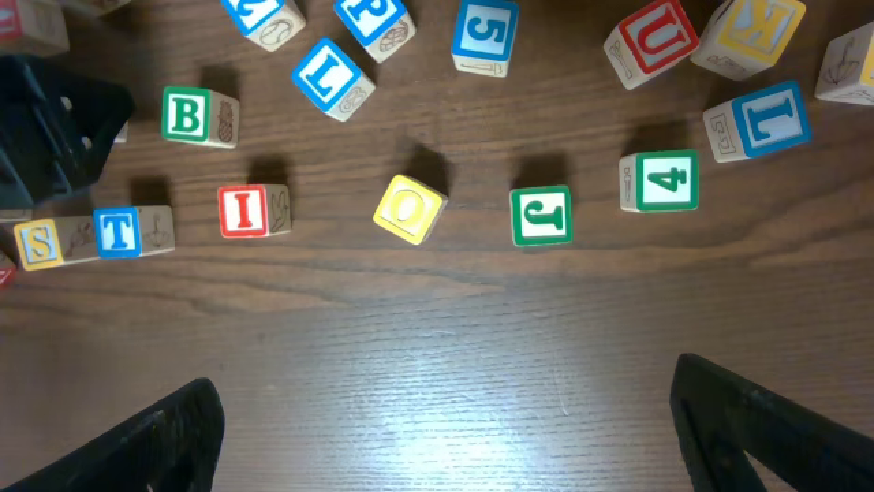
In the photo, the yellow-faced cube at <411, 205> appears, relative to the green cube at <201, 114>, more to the right.
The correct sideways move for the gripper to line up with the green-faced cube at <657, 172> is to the right.
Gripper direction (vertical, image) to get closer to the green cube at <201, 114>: up.
